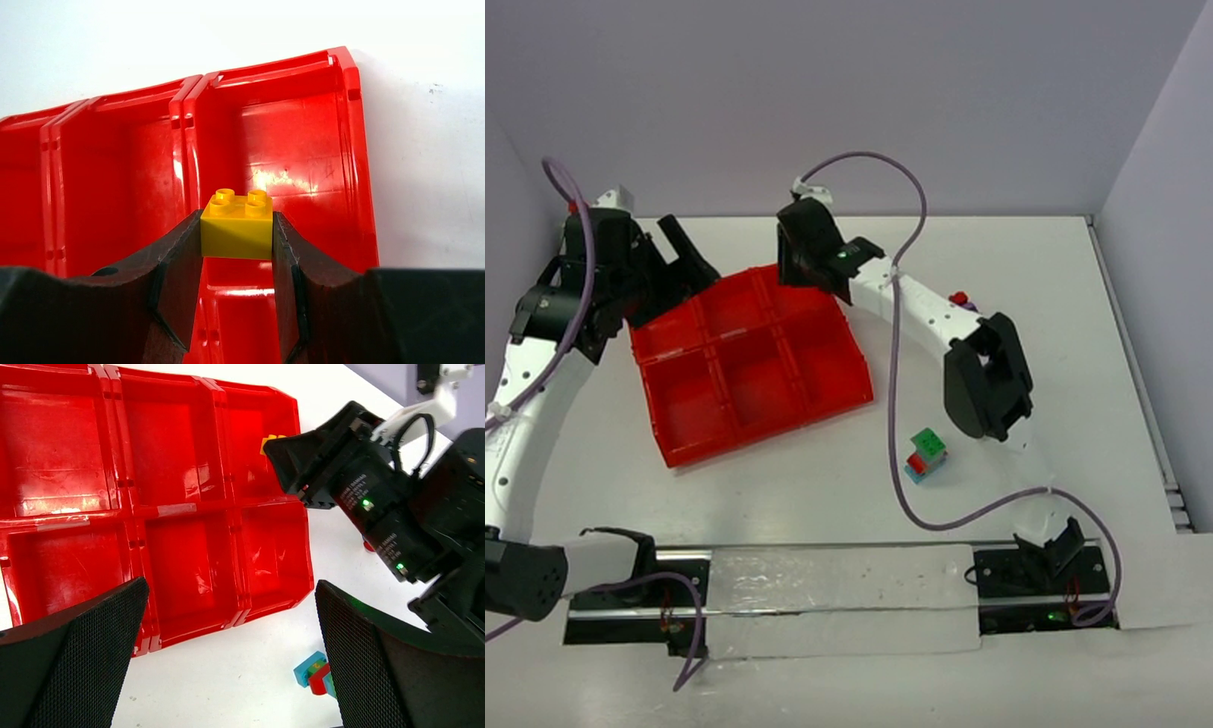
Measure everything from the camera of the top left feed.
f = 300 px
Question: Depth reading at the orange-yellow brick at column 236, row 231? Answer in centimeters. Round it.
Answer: 13cm.

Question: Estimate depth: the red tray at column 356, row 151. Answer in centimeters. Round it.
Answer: 17cm.

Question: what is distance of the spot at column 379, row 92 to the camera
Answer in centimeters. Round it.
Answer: 25cm.

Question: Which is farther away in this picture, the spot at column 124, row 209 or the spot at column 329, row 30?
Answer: The spot at column 124, row 209.

